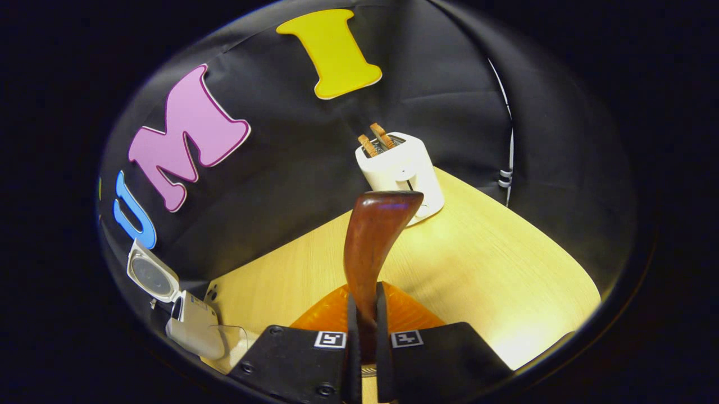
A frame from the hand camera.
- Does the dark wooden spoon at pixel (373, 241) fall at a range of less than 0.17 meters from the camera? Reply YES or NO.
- YES
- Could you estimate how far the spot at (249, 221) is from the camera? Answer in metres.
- 0.442 meters
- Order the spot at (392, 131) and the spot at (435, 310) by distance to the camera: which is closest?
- The spot at (435, 310)
